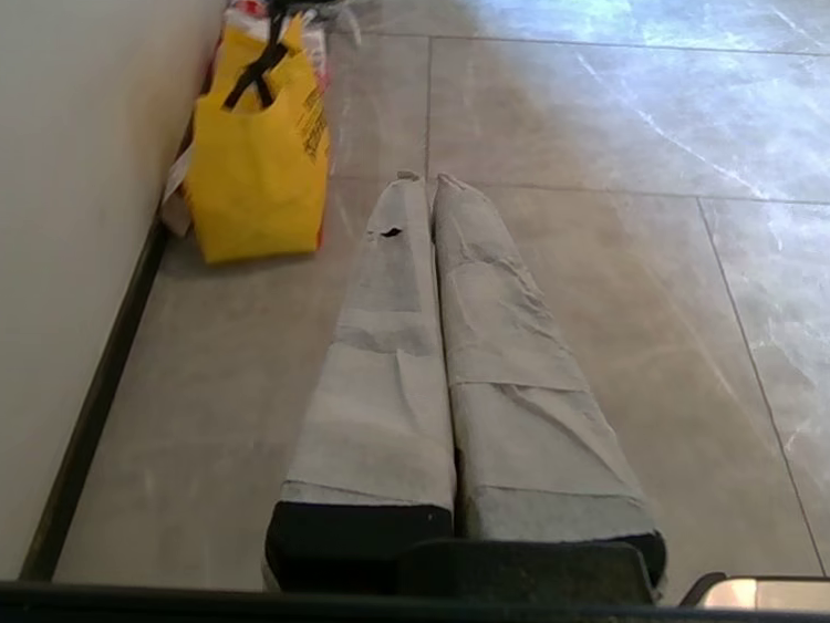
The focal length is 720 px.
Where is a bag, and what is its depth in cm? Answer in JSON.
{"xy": [258, 170], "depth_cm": 86.6}
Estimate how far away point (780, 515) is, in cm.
75.8
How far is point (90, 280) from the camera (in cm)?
81.7
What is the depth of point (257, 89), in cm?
91.9
